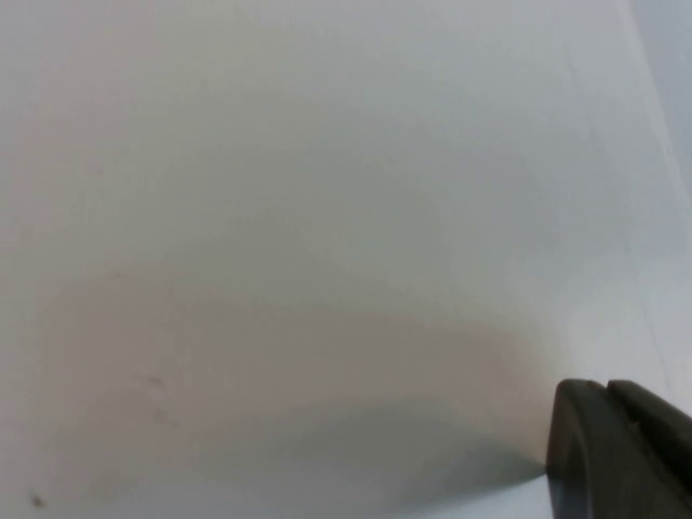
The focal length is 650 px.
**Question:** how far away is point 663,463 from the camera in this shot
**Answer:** about 8.5 cm

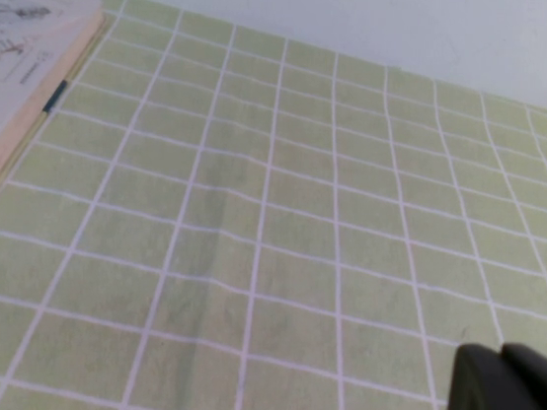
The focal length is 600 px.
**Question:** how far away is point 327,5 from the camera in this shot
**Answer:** about 54.9 cm

